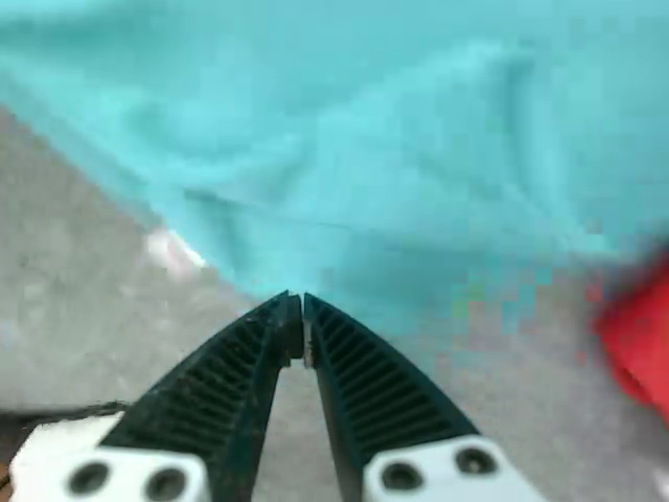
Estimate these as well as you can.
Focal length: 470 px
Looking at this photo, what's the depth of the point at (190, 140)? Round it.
Roughly 14 cm
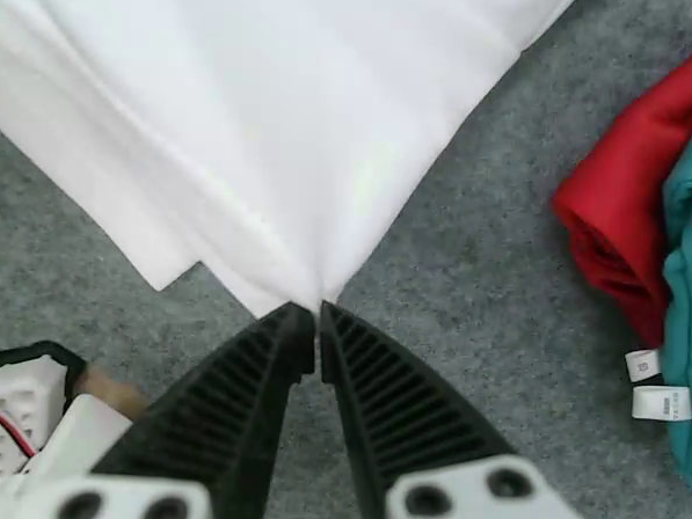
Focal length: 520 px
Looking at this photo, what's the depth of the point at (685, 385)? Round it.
Roughly 18 cm
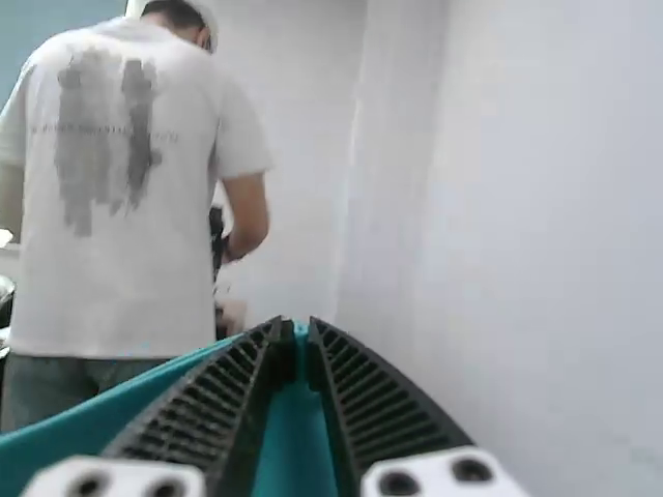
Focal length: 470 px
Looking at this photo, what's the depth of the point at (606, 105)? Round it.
Roughly 80 cm
